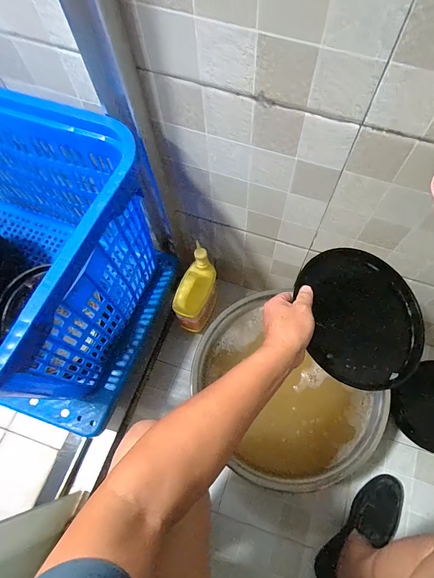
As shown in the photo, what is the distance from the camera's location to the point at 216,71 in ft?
1.437

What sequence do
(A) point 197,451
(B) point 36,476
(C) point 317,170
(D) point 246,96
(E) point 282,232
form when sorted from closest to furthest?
(A) point 197,451, (D) point 246,96, (C) point 317,170, (E) point 282,232, (B) point 36,476

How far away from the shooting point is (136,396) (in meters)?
0.836

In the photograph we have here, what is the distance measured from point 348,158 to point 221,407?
397 mm

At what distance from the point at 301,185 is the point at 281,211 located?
77 millimetres

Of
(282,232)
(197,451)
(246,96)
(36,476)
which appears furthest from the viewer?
(36,476)

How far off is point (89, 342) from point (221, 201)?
37.7 centimetres

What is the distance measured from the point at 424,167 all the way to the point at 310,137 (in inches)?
6.53

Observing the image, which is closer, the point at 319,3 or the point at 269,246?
the point at 319,3

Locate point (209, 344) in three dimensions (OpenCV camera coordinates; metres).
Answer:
(-0.016, 0.142, 0.764)

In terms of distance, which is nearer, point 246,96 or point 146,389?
point 246,96

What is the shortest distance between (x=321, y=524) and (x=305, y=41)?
0.929 meters

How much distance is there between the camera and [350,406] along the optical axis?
690 mm

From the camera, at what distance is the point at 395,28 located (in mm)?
326

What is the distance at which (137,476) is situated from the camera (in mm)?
284

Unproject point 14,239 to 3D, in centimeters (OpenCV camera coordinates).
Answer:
(-52.1, -12.2, 87.1)

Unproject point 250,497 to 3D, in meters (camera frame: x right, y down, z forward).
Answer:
(0.085, 0.523, 0.731)

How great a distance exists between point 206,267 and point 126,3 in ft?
1.543

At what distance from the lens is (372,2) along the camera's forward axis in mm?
319

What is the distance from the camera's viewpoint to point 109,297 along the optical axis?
58.5cm

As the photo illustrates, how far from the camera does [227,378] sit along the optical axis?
367 millimetres

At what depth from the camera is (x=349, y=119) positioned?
0.417 m
